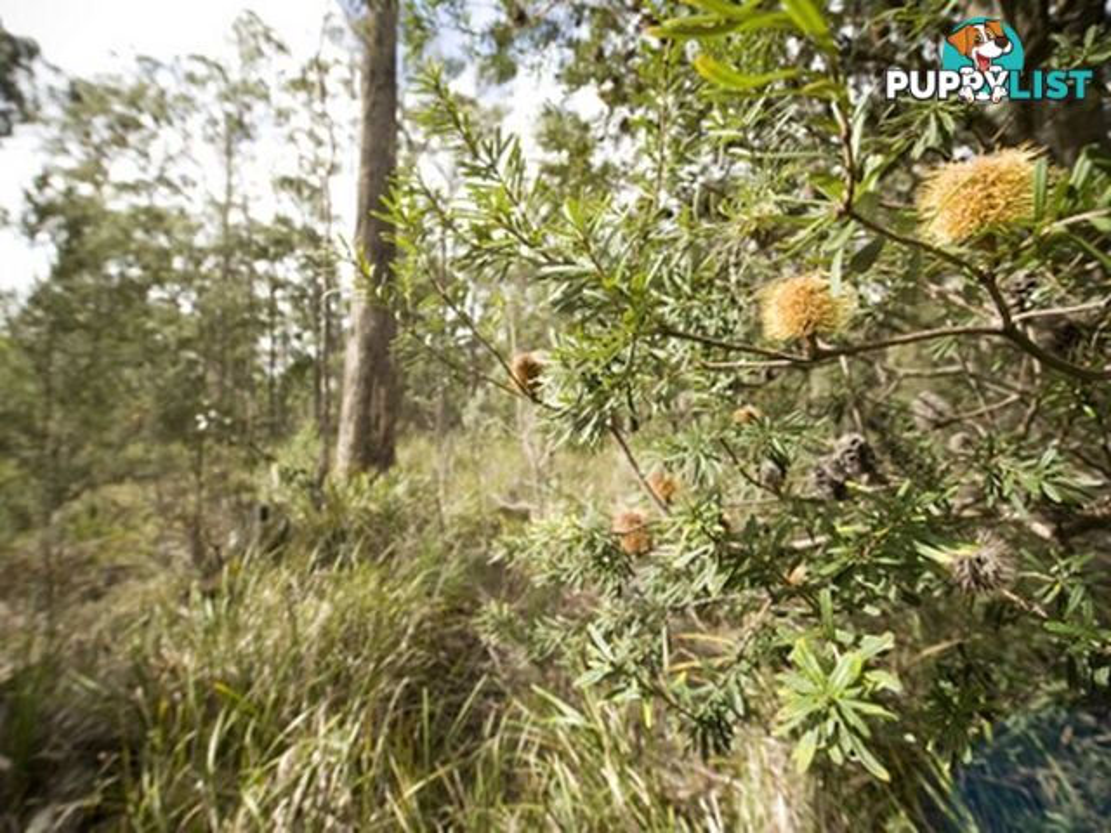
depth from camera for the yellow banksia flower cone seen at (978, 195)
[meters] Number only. 0.358
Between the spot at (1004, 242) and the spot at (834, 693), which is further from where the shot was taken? spot at (834, 693)
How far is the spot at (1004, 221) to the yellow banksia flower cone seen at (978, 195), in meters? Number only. 0.023
